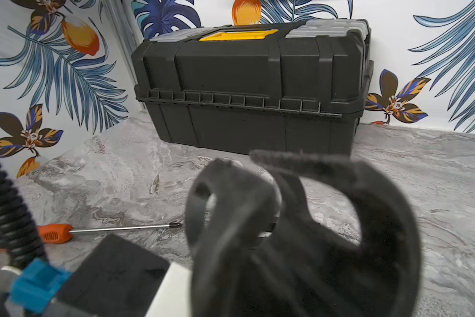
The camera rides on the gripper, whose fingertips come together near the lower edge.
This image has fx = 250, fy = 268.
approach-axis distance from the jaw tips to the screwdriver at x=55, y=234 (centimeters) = 19.4
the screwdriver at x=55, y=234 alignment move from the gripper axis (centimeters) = left 28.5, down 14.2
